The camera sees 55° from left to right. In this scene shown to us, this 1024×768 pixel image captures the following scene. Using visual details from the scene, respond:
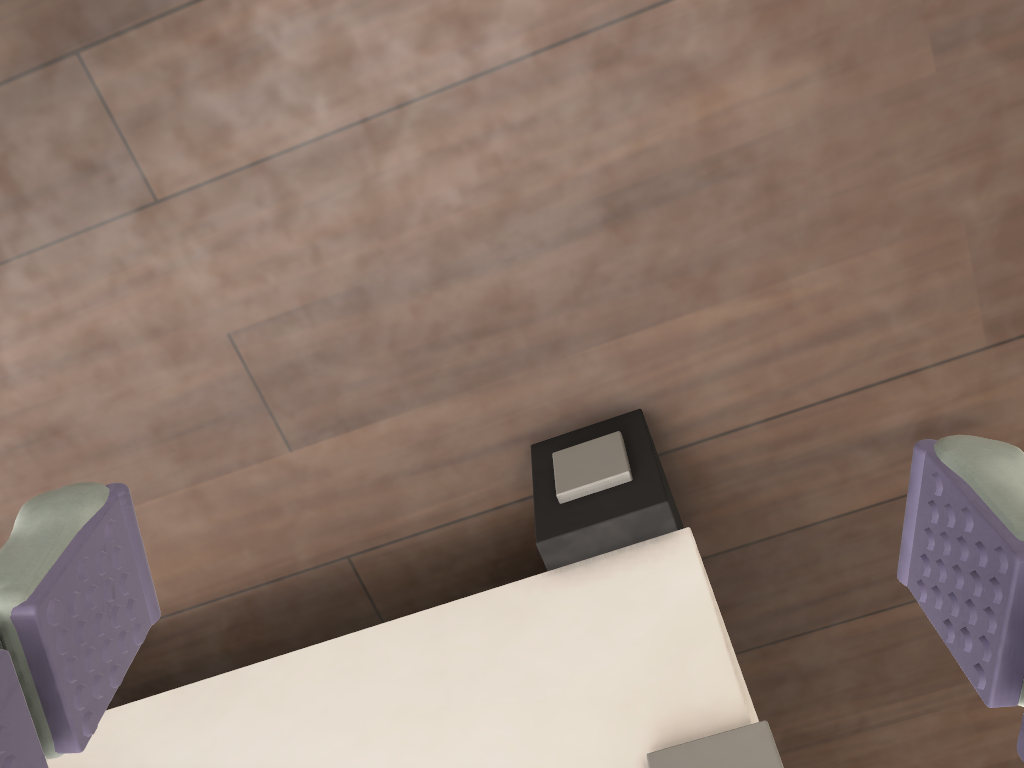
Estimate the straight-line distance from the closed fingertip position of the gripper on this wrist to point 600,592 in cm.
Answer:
68.7

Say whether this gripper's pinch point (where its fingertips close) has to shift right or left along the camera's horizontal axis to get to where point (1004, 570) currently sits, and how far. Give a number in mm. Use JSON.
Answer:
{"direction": "right", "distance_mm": 54}

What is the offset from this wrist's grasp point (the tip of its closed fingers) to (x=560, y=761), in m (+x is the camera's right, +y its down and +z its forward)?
(0.031, 0.235, 0.523)

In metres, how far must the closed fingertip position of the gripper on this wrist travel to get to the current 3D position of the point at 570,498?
0.754

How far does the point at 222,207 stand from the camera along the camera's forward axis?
904 mm

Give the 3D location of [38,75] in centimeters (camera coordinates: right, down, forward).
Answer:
(-41.2, -26.8, 85.3)

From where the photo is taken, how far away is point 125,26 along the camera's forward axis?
2.746 feet

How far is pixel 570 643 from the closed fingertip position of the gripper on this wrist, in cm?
65.2

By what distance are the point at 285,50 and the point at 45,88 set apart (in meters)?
0.215

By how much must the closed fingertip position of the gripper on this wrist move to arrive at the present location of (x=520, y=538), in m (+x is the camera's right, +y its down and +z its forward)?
(0.008, 0.147, 0.920)

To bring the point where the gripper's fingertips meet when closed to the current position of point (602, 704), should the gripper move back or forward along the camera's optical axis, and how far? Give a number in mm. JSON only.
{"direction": "forward", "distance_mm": 555}

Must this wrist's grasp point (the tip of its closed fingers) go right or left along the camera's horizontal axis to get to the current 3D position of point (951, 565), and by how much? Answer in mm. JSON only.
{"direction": "right", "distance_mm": 54}

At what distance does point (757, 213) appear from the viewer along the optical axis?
2.987 ft

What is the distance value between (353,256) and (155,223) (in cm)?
18.4

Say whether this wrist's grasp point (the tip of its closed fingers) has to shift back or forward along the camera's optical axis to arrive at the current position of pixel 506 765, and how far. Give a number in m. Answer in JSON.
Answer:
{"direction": "forward", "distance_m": 0.538}

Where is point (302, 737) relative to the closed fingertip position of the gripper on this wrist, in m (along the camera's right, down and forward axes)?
(-0.168, 0.262, 0.643)

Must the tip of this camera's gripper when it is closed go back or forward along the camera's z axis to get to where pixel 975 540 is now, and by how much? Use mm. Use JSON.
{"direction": "back", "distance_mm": 22}

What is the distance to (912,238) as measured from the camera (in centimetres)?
92.2

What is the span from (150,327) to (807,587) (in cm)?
74.8

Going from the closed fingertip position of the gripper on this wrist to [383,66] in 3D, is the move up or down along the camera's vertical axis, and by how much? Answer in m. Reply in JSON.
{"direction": "up", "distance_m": 0.296}
